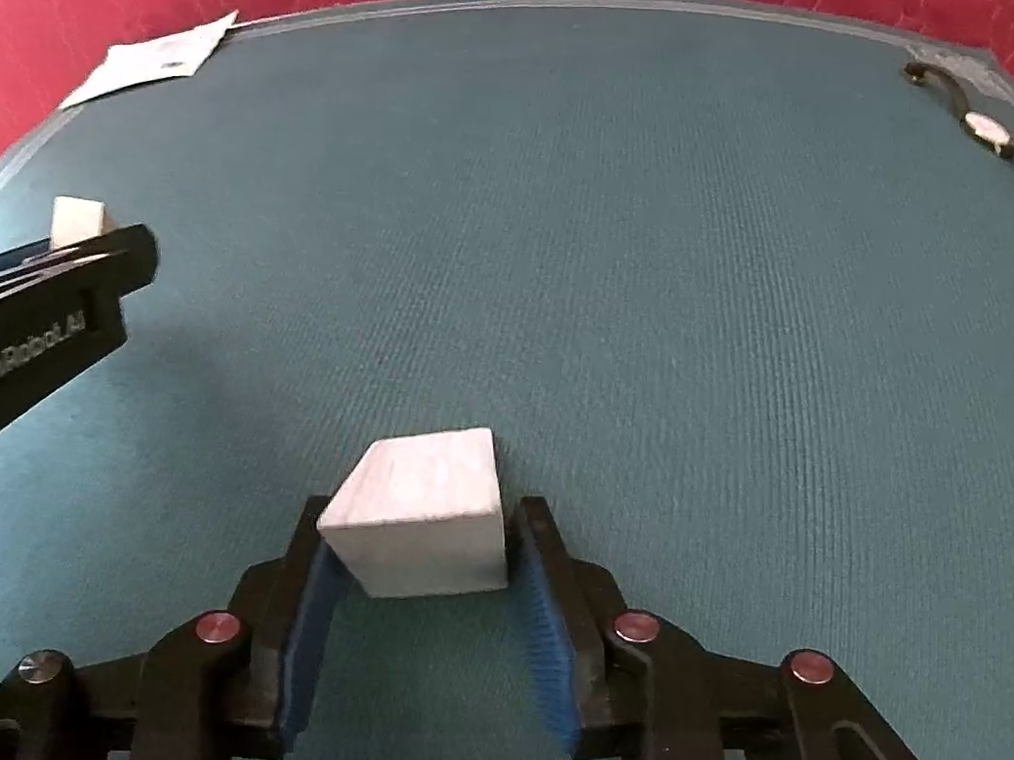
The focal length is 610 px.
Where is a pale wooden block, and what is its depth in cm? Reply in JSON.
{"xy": [411, 524], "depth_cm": 9.5}
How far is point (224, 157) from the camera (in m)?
0.275
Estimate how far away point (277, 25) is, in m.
0.418
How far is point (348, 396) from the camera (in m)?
0.162
